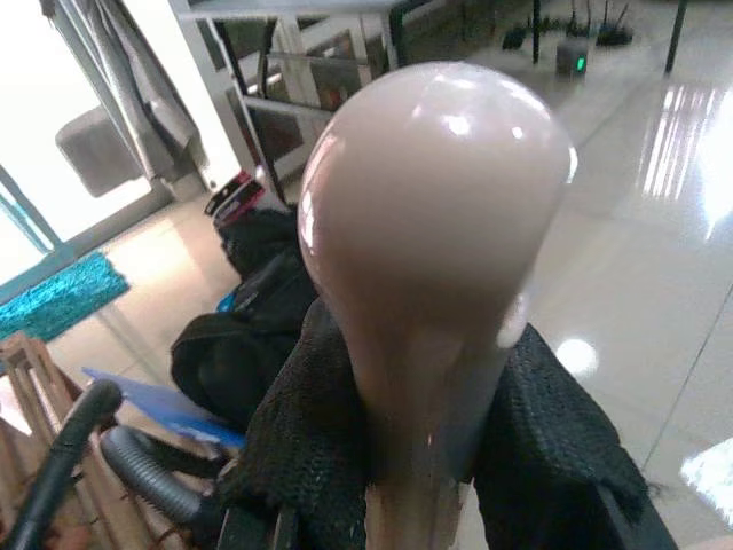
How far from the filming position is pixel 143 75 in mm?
1452

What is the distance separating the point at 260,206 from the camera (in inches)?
41.26

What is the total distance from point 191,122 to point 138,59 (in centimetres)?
23.2

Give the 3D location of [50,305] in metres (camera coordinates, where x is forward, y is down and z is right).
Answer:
(1.449, 0.093, -1.001)

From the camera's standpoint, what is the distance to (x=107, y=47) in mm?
1416

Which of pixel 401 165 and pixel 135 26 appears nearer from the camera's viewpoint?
pixel 401 165

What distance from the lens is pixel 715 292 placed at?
98.0 cm

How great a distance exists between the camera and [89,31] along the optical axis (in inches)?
55.30

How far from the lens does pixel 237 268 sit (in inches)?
41.69

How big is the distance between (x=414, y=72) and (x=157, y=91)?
1.668m

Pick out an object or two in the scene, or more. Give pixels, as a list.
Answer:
- broom handle [436, 241]

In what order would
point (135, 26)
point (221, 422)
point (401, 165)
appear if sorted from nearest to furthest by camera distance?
1. point (401, 165)
2. point (221, 422)
3. point (135, 26)

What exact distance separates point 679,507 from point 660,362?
0.272 meters

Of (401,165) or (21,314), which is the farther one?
(21,314)

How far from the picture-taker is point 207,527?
514mm

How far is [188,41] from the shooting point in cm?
127.8

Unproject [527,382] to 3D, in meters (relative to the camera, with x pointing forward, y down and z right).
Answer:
(0.067, 0.015, 0.022)

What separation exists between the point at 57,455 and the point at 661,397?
934mm
